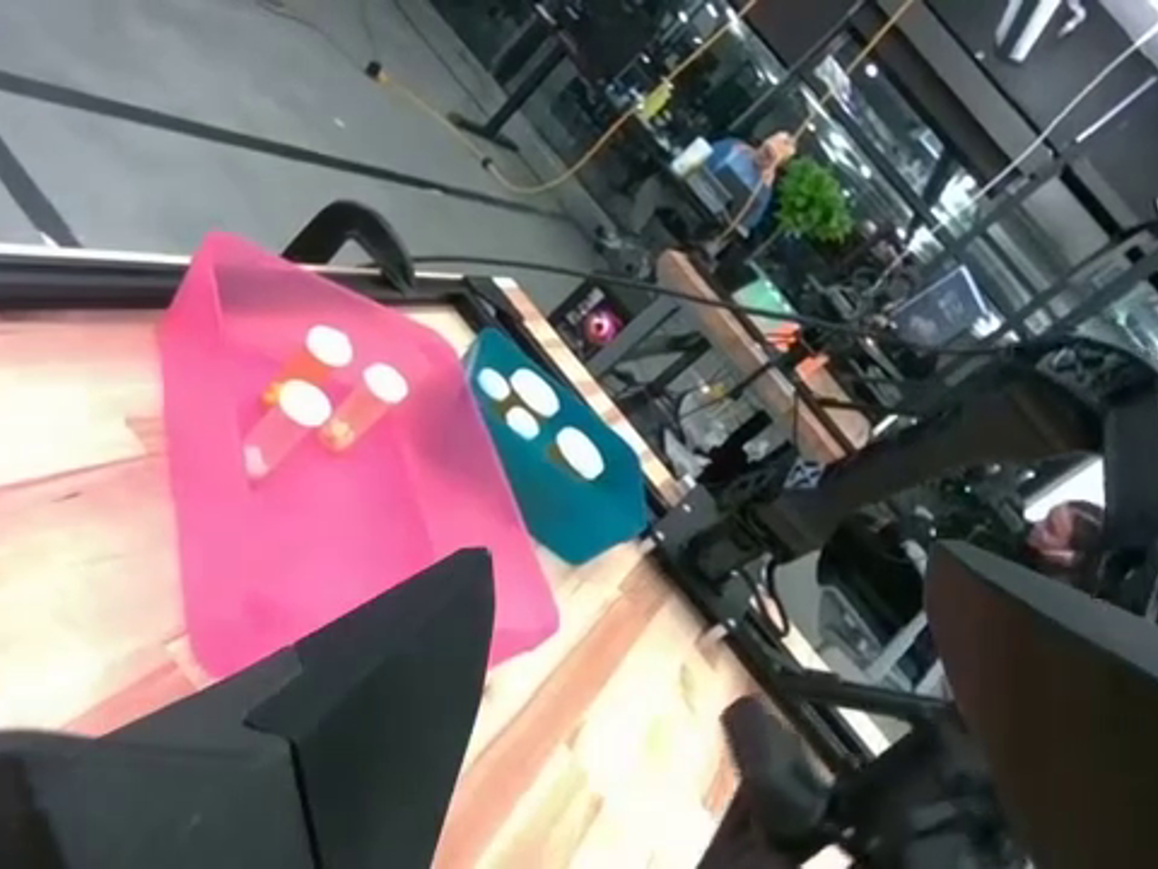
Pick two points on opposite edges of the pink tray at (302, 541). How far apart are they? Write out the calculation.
True size ≈ 19.6 cm
Opposite edges: (172, 467), (487, 437)
Size in pixels = sqrt((487 - 172)^2 + (467 - 437)^2) = 316 px
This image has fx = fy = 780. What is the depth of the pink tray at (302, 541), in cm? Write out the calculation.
Distance = focal length * true size / size in pixels = 780 * 19.6 / 316 = 48.4 cm
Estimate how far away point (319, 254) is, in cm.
68.9
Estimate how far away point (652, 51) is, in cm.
368.7
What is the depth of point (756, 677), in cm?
77.1
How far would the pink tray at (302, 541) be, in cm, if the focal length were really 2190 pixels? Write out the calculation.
Distance = focal length * true size / size in pixels = 2190 * 19.6 / 316 = 135.8 cm
